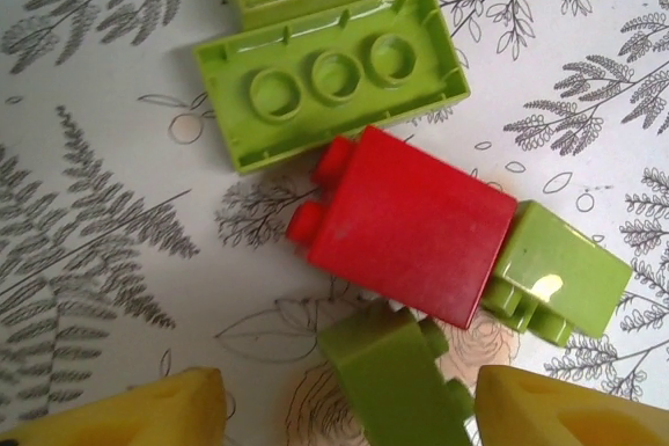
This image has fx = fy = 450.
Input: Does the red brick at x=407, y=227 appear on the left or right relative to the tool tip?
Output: right
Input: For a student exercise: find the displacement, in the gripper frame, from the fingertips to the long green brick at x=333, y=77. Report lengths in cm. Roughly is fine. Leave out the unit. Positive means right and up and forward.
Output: [+0, +5, +5]
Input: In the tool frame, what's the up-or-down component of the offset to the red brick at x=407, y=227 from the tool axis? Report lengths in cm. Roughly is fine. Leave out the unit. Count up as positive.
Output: +3
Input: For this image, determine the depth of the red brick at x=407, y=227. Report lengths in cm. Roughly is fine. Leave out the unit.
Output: 9
